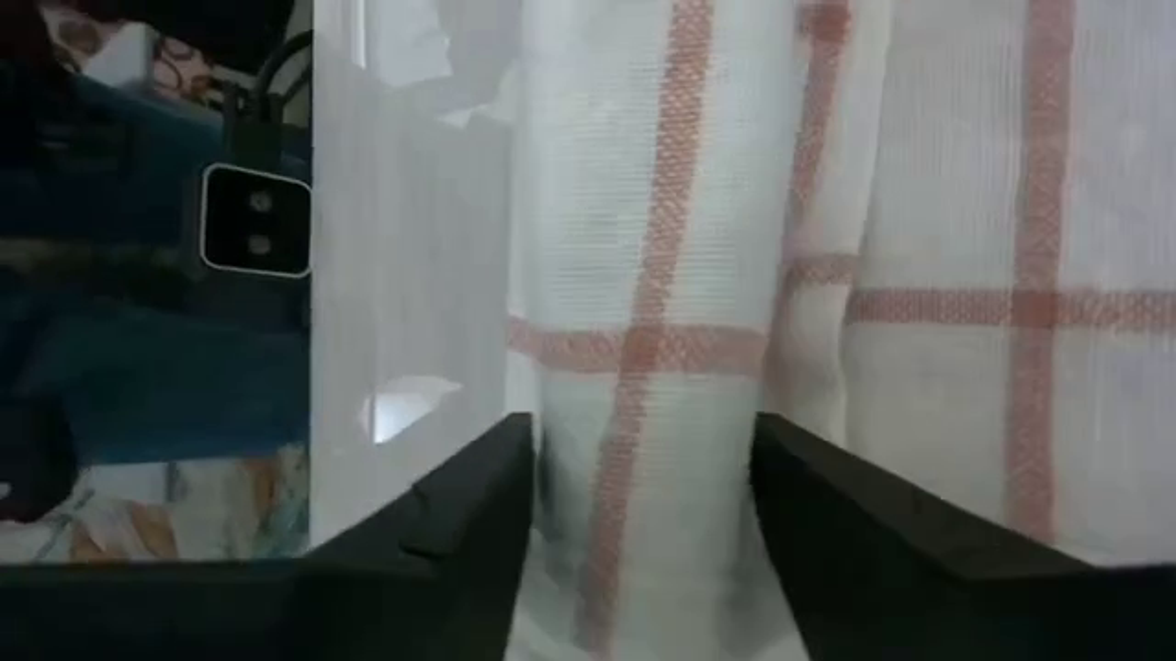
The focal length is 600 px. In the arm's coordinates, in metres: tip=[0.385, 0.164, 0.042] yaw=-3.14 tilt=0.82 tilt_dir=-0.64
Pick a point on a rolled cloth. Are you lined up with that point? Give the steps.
Rolled cloth: at (633, 349)
Where the gripper would land, going straight down: (646, 434)
Gap right in the image ~ 0.007 m (measured in the arm's xy plane; from this camera angle, the point appears left of the landing spot)
Gap up in the image ~ 0.015 m
Image right, in the arm's axes = (cos(yaw), sin(yaw)) = (cos(-3.14), sin(-3.14)) = (-1.000, -0.002)
Image up, in the arm's axes = (-sin(yaw), cos(yaw)) = (0.002, -1.000)
Move = gap right * image right + gap up * image up = 0.007 * (-1.000, -0.002) + 0.015 * (0.002, -1.000) = (-0.007, -0.015) m
Target = tip + move = (0.385, 0.164) + (-0.007, -0.015) = (0.378, 0.149) m
Distance to move = sqrt((-0.007)**2 + (-0.015)**2) = 0.017 m
Lined up (within 0.02 m)? 0.017 < 0.02, so yes
